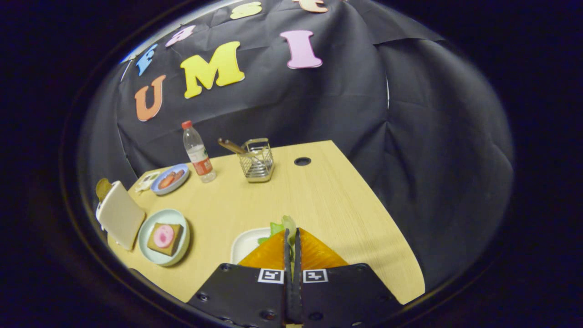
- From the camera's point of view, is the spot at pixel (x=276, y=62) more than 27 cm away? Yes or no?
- yes
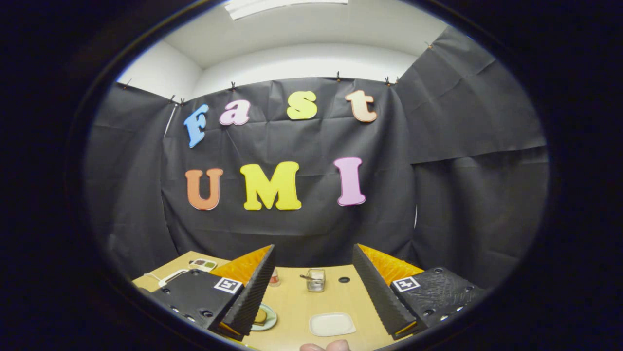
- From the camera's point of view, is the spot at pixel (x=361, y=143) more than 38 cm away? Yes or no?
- yes
